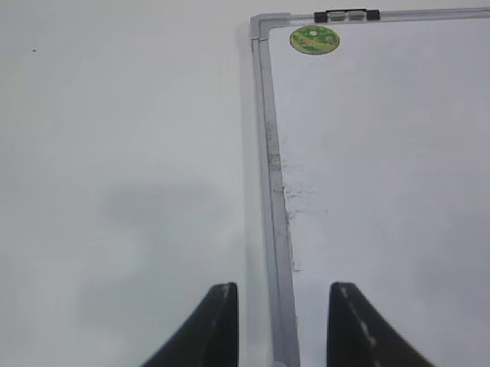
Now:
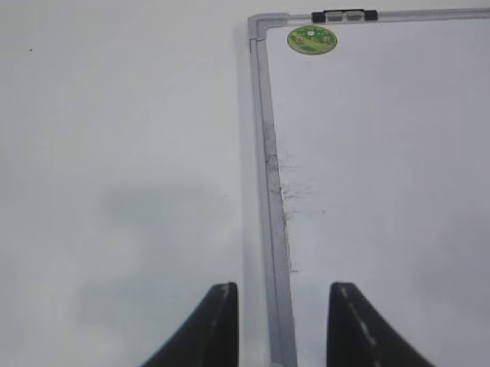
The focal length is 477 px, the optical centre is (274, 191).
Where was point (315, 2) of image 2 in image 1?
[317, 2]
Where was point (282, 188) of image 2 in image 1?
[285, 188]
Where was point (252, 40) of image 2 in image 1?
[254, 40]
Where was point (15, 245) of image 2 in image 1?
[18, 244]
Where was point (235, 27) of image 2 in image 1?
[238, 27]
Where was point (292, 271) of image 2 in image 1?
[294, 270]
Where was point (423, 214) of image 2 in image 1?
[425, 213]
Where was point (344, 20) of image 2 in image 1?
[346, 20]
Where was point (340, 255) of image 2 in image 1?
[343, 255]
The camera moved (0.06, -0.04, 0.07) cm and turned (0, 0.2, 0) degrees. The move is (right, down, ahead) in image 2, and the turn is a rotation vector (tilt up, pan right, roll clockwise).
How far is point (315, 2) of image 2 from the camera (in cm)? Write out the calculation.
In image 1: (317, 2)
Lens distortion: small
Without the rotation = (317, 2) rotated by (0, -0.2, 0) degrees = (315, 2)
Disparity in x = 315 - 315 = 0 px, too small to triangulate
Estimated depth ≈ 58.1 cm
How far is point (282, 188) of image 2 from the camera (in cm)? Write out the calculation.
In image 1: (285, 188)
Lens distortion: small
Without the rotation = (285, 188) rotated by (0, -0.2, 0) degrees = (283, 188)
Disparity in x = 283 - 282 = 1 px, too small to triangulate
Estimated depth ≈ 39.9 cm
